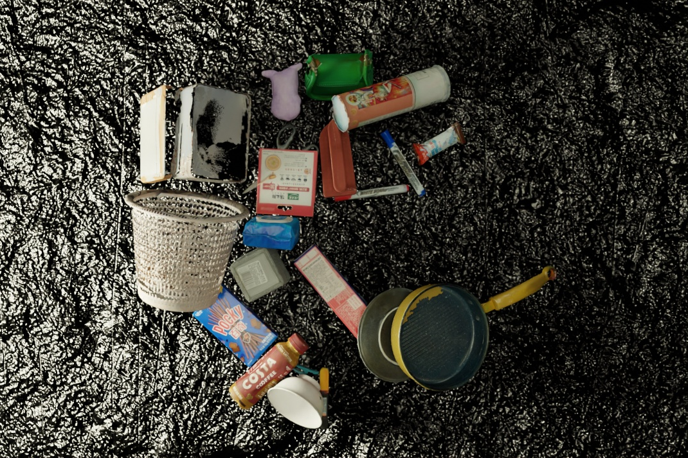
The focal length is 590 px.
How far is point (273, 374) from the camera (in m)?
1.127
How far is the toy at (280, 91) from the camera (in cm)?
116.0
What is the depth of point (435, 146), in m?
1.130
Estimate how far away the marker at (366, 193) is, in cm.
115.8
